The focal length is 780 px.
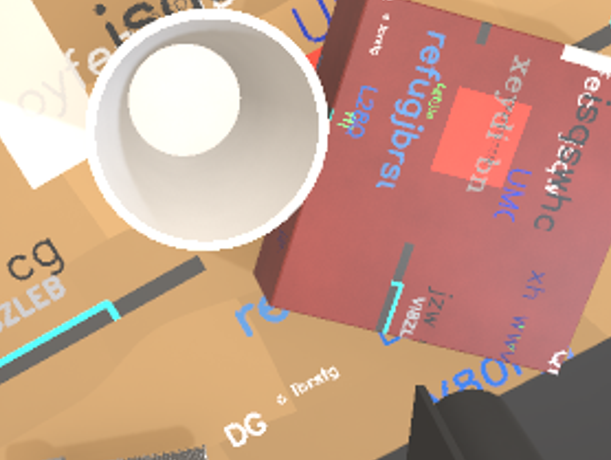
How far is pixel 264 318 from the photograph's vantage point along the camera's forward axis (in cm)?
37.7

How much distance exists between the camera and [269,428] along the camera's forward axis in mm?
394

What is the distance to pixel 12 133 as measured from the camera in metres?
0.33

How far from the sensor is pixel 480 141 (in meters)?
0.33

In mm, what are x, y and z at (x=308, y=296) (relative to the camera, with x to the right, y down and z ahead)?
(0, 27, 331)

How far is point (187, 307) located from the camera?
36.7 centimetres

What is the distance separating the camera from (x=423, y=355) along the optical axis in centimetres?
40.1

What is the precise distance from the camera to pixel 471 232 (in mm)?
339

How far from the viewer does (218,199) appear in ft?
0.96
